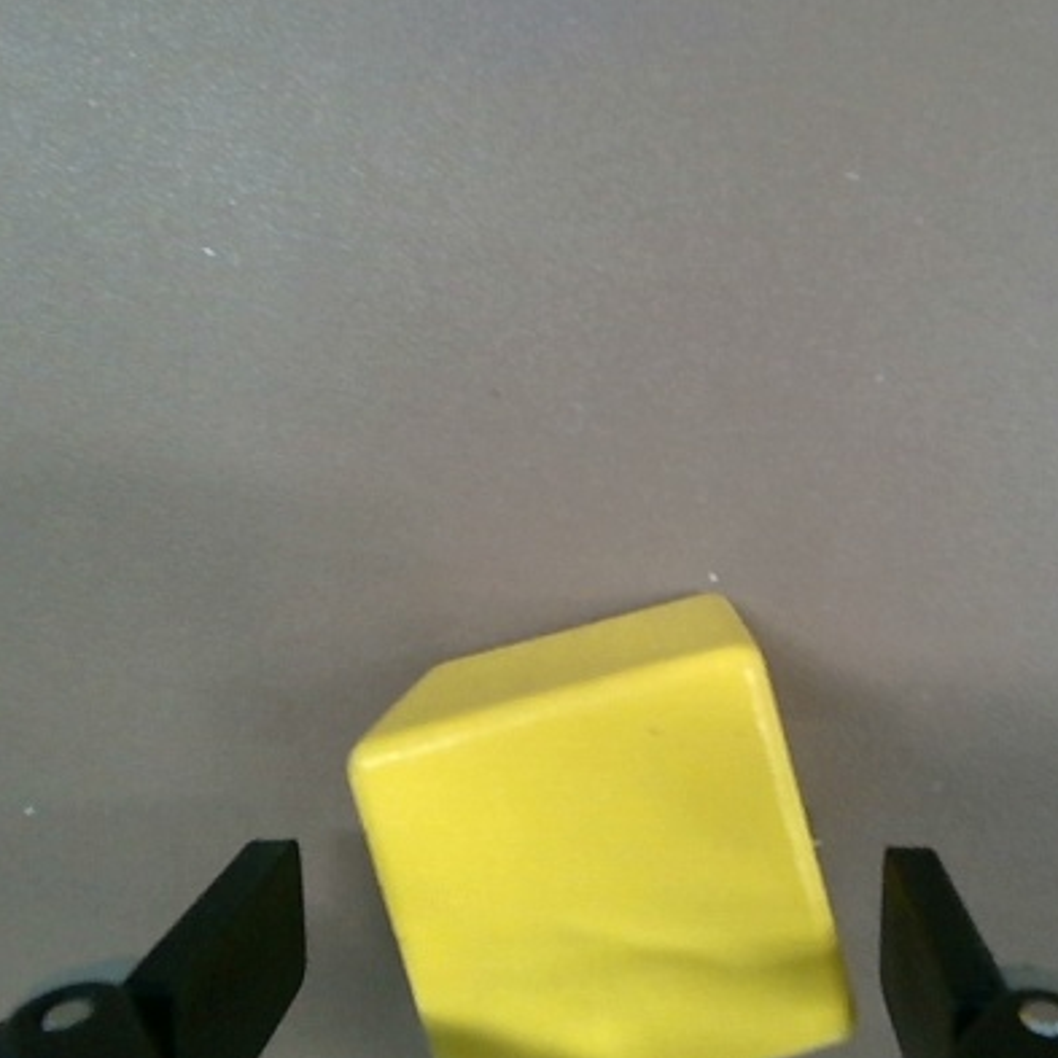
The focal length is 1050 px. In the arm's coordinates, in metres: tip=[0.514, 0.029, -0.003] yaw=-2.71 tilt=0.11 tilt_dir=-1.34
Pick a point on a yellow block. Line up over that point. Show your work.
Yellow block: pixel (577, 798)
Going straight down, the gripper lands at: (602, 878)
Gap right in the picture ≈ -0.001 m
Gap up in the picture ≈ 0.026 m
Picture right, in the arm's axes = (cos(yaw), sin(yaw)) = (cos(-2.71), sin(-2.71)) = (-0.908, -0.418)
Picture up, in the arm's axes = (-sin(yaw), cos(yaw)) = (0.418, -0.908)
Move = gap right × picture right + gap up × picture up = -0.001 × (-0.908, -0.418) + 0.026 × (0.418, -0.908) = (0.012, -0.023) m
Goal = tip + move = (0.514, 0.029) + (0.012, -0.023) = (0.526, 0.006) m
Length of the move = √(0.012² + (-0.023)²) = 0.026 m
Already lined up (within 0.02 m)? 0.026 ≥ 0.02, so no
